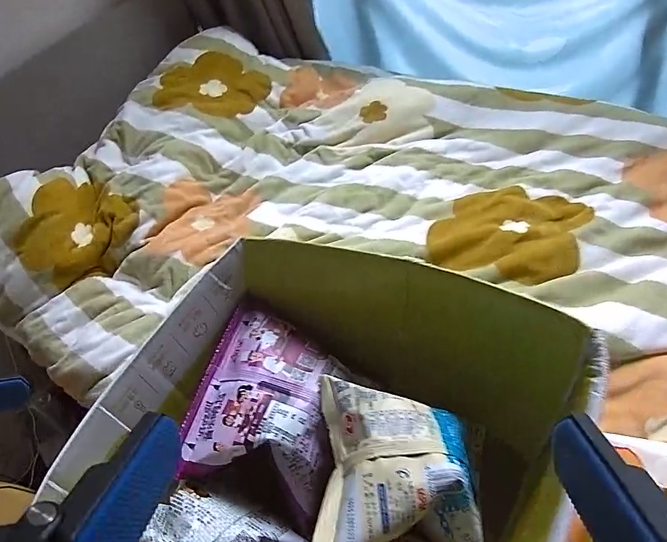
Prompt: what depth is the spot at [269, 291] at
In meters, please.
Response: Approx. 0.324 m

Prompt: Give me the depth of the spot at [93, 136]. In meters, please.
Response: Approx. 1.069 m

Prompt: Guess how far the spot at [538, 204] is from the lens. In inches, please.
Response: Approx. 28.2 in

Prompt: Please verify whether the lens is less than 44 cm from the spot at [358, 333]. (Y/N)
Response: Y

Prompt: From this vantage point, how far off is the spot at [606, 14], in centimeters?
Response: Approx. 92.4 cm

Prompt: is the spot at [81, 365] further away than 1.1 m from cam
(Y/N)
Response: N

